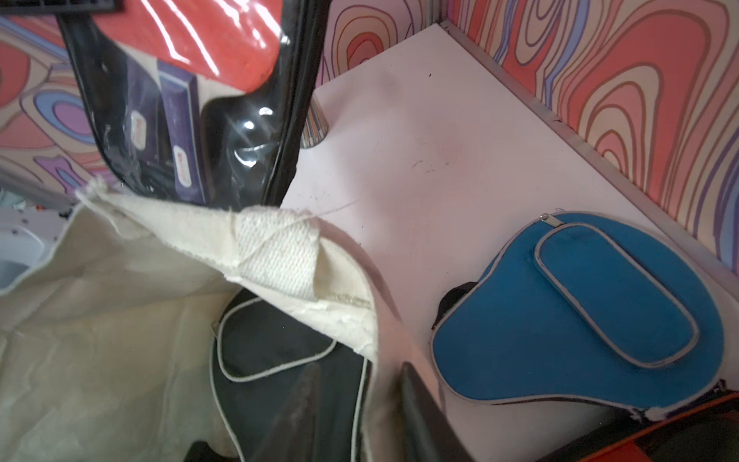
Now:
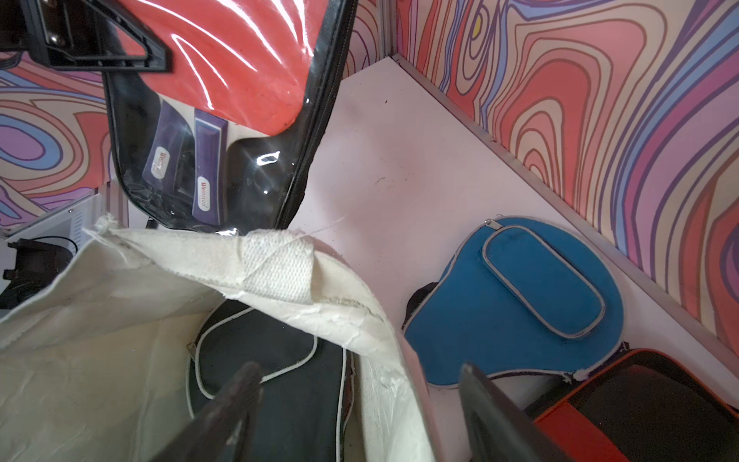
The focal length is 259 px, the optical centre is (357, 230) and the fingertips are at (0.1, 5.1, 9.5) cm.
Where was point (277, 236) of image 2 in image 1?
[276, 216]
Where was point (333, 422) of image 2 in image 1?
[350, 421]
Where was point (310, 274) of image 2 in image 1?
[314, 266]
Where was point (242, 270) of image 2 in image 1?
[237, 253]
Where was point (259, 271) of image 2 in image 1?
[255, 256]
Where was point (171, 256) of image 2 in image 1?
[165, 229]
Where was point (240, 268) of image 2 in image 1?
[235, 251]
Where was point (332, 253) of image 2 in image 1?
[344, 242]
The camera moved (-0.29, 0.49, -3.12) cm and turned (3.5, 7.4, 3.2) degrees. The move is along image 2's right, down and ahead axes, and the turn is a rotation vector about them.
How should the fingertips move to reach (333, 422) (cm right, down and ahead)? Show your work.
In image 1: (350, 421)
Lens distortion: small
Without the rotation = (350, 421) rotated by (-3.5, -7.4, -3.2) degrees = (327, 450)
Parallax in y = 450 − 422 = 28 px
Pixels from centre = 450 − 230 = 220 px
Depth = (focal length × move down − pixels from centre × move ahead) / parallax = (259 × 0.49 − 220 × (-3.12)) / 28 = (126.91 − (-686.4)) / 28 = 813.31 / 28 = 29.0 cm
Right of the camera ≈ -2.6 cm
Down from the camera ≈ 20.1 cm
Offset = (right, down, depth) − fingertips = (-2.6, 20.1, 29.0) − (0.1, 5.1, 9.5) = (-2.7, 15.0, 19.5) cm
Between the fingers? no
